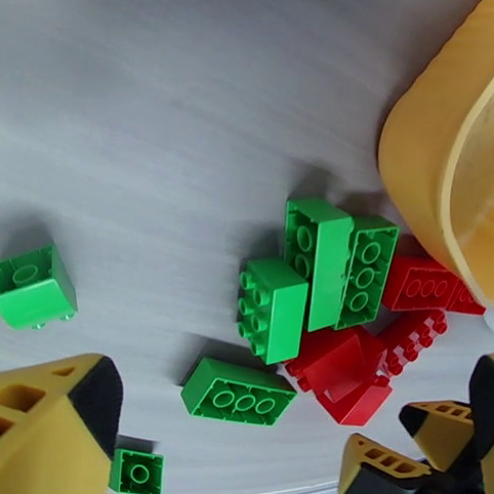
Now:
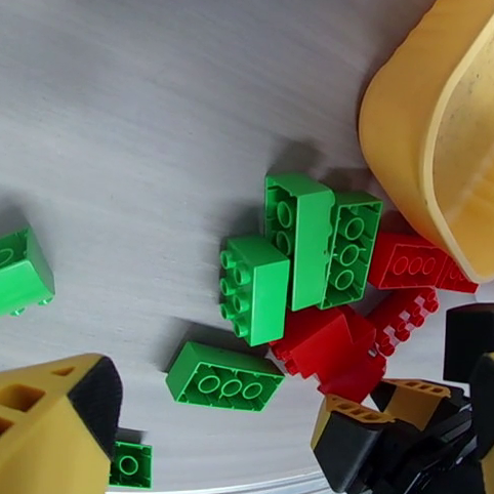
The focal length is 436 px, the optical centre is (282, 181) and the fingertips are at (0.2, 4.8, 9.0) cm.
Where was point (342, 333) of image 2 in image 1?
[355, 353]
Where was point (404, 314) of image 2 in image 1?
[413, 335]
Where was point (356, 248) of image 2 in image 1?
[371, 271]
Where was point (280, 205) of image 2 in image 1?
[300, 229]
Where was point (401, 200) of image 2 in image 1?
[416, 225]
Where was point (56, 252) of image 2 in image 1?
[79, 269]
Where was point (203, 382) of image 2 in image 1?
[218, 397]
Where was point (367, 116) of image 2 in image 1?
[387, 144]
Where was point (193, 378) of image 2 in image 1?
[208, 393]
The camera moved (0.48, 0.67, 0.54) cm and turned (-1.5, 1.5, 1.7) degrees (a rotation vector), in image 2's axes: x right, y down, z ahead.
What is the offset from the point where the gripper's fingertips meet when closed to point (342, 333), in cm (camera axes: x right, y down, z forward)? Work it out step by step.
Match in image 1: (355, 353)
Lens distortion: small
With the camera's turn undone = (355, 353) rotated by (1.5, -1.5, -1.7) degrees = (347, 337)
Disparity in x = 347 - 342 = 5 px, too small to triangulate
Depth by eye ~ 24.1 cm
Right of the camera ~ 3.5 cm
Down from the camera ~ 8.9 cm
Offset = (right, down, depth) - fingertips = (3.5, 8.9, 24.1) - (0.2, 4.8, 9.0) = (3.3, 4.1, 15.1) cm
If I closed now, would that point be between the fingertips? no
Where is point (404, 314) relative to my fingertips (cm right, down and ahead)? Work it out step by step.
Match in image 1: (413, 335)
Lens distortion: small
With the camera's turn undone = (413, 335) rotated by (1.5, -1.5, -1.7) degrees = (404, 317)
Disparity in y = 317 - 314 = 3 px, too small to triangulate
Depth by eye ~ 29.0 cm
Right of the camera ~ 8.7 cm
Down from the camera ~ 9.4 cm
Offset = (right, down, depth) - fingertips = (8.7, 9.4, 29.0) - (0.2, 4.8, 9.0) = (8.5, 4.6, 20.0) cm
If I closed now, would that point be between the fingertips? no
